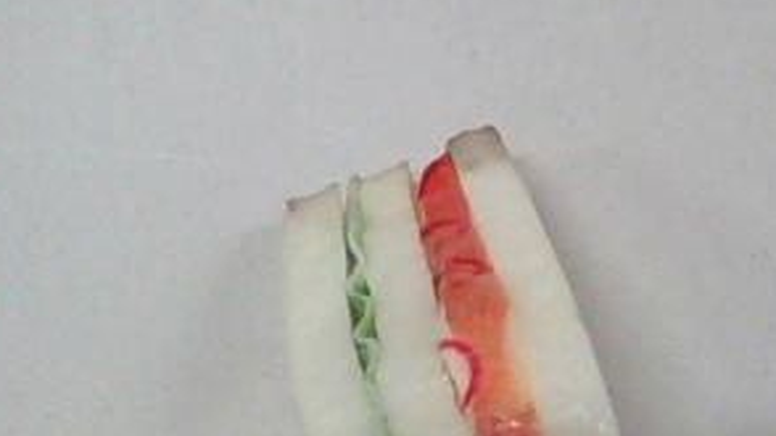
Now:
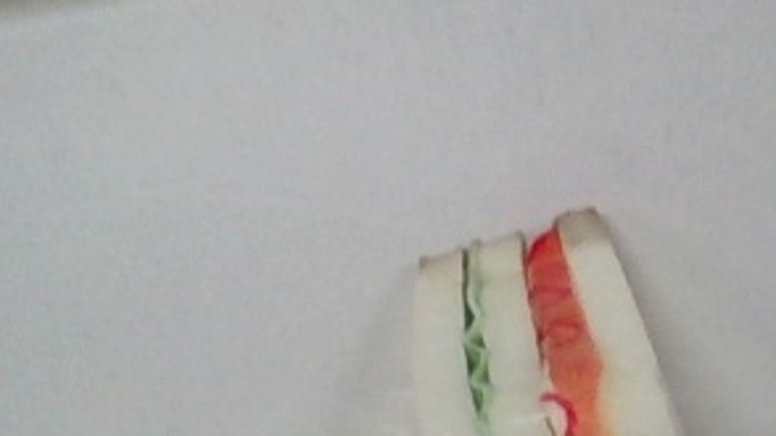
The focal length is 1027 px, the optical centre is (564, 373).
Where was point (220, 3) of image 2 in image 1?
out of view
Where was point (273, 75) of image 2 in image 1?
[170, 14]
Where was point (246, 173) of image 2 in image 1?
[139, 124]
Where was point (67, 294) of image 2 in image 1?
out of view
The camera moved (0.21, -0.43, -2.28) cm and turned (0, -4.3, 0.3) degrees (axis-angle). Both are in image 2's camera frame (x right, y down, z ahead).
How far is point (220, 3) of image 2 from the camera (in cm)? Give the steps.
Same point in image 1: out of view, so can't triangulate
Depth ~ 24.9 cm
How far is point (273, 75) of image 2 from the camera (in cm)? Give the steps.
Same point in image 1: (170, 14)
Lens distortion: small
Corrected for the turn = (170, 14) rotated by (0, 4.3, -0.3) degrees = (254, 25)
Shift in y = 25 - 75 = -50 px
Pixels from centre = 25 - 373 = -348 px
Depth = (focal length * move down - pixels from centre * move ahead) / shift = (1027 * (-0.43) - (-348) * (-2.28)) / (-50) = (-441.61 - 793.44) / (-50) = -1235.05 / (-50) = 24.7 cm
